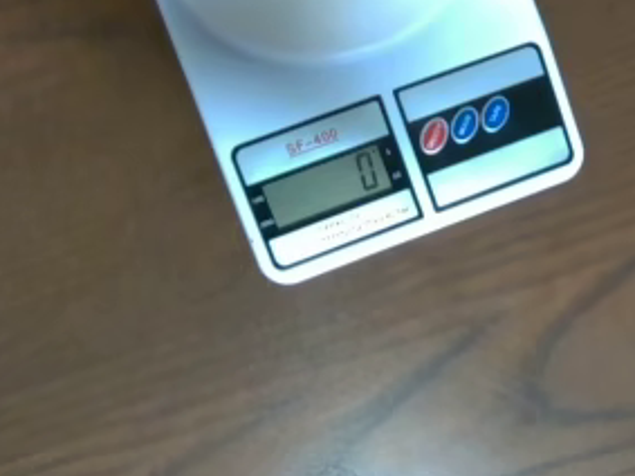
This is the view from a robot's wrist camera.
- How far from the camera would you say the surface at x=375, y=37 is in cm? Just the number.
= 30.2
- In three-dimensional space, how far apart are the surface at x=445, y=104 and the surface at x=254, y=70 in cm? Just the number.
= 8.1
- In this picture, how far from the camera is the surface at x=254, y=70 in cm? Just the number.
= 31.1
- Distance between the surface at x=185, y=160 and the surface at x=214, y=59 please
Report lengths in cm. Just the number.
= 4.8
- The surface at x=185, y=160 is how far from the camera in cm? Just the number.
= 33.3
- Camera distance of the surface at x=378, y=147 in cm? Just the number.
= 31.3
